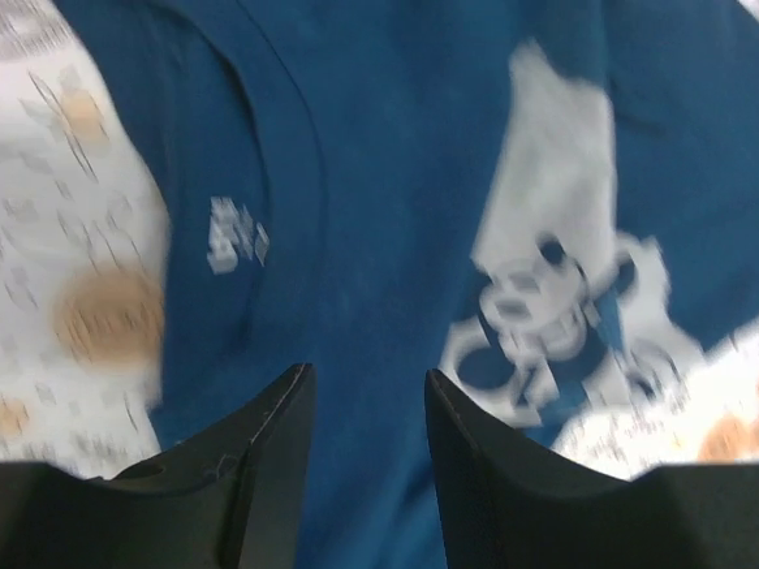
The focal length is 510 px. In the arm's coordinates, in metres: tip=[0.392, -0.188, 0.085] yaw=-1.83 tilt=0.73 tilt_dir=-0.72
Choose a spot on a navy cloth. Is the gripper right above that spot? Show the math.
Navy cloth: pixel (326, 129)
Spot straight below the gripper: (314, 332)
Offset right in the picture ≈ 0.007 m
Offset up in the picture ≈ 0.075 m
Picture right, in the arm's axes = (cos(yaw), sin(yaw)) = (cos(-1.83), sin(-1.83)) = (-0.256, -0.967)
Picture up, in the arm's axes = (-sin(yaw), cos(yaw)) = (0.967, -0.256)
Move = offset right * picture right + offset up * picture up = 0.007 * (-0.256, -0.967) + 0.075 * (0.967, -0.256) = (0.071, -0.026) m
Goal = tip + move = (0.392, -0.188) + (0.071, -0.026) = (0.463, -0.214) m
Length of the move = sqrt(0.071^2 + (-0.026)^2) = 0.076 m
Lined up (within 0.02 m)? 0.076 >= 0.02, so no
